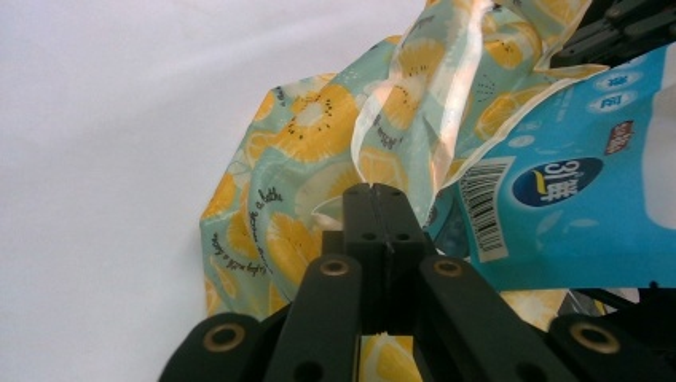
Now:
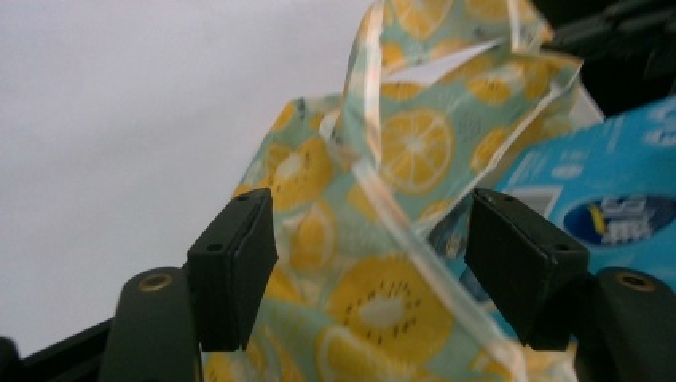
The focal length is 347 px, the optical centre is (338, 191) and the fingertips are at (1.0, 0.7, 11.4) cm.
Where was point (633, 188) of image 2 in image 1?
[572, 152]
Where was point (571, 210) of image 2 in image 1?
[520, 175]
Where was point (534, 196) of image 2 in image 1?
[493, 164]
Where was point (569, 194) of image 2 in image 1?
[521, 161]
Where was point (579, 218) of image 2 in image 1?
[526, 181]
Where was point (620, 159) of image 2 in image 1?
[566, 127]
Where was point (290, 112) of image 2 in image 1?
[271, 101]
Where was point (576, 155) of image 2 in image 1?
[531, 125]
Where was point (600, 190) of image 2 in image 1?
[545, 155]
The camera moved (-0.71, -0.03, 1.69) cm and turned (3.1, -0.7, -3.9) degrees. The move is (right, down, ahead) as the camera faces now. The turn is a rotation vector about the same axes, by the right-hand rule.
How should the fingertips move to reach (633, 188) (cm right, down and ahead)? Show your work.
Same point in image 1: (572, 152)
Lens distortion: small
With the camera's turn undone = (572, 152) rotated by (-3.1, 0.7, 3.9) degrees = (579, 187)
Parallax in x = 579 - 633 = -54 px
Pixels from centre = 579 - 338 = 241 px
Depth = (focal length * move right - pixels from centre * move ahead) / parallax = (347 * (-0.71) - 241 * 1.69) / (-54) = (-246.37 - 407.29) / (-54) = -653.66 / (-54) = 12.1 cm
Right of the camera = (x - centre x) * depth / focal length = (633 - 338) * 12.1 / 347 = 10.3 cm
Down from the camera = (y - centre y) * depth / focal length = (188 - 191) * 12.1 / 347 = -0.1 cm
Offset = (right, down, depth) - fingertips = (10.3, -0.1, 12.1) - (1.0, 0.7, 11.4) = (9.3, -0.8, 0.7) cm
Between the fingers? no
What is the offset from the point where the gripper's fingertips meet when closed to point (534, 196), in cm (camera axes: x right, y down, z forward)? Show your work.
Same point in image 1: (493, 164)
Lens distortion: small
With the camera's turn undone = (493, 164) rotated by (-3.1, 0.7, 3.9) degrees = (499, 193)
Parallax in x = 499 - 534 = -35 px
Pixels from centre = 499 - 338 = 161 px
Depth = (focal length * move right - pixels from centre * move ahead) / parallax = (347 * (-0.71) - 161 * 1.69) / (-35) = (-246.37 - 272.09) / (-35) = -518.46 / (-35) = 14.8 cm
Right of the camera = (x - centre x) * depth / focal length = (534 - 338) * 14.8 / 347 = 8.4 cm
Down from the camera = (y - centre y) * depth / focal length = (196 - 191) * 14.8 / 347 = 0.2 cm
Offset = (right, down, depth) - fingertips = (8.4, 0.2, 14.8) - (1.0, 0.7, 11.4) = (7.4, -0.5, 3.4) cm
Between the fingers? no
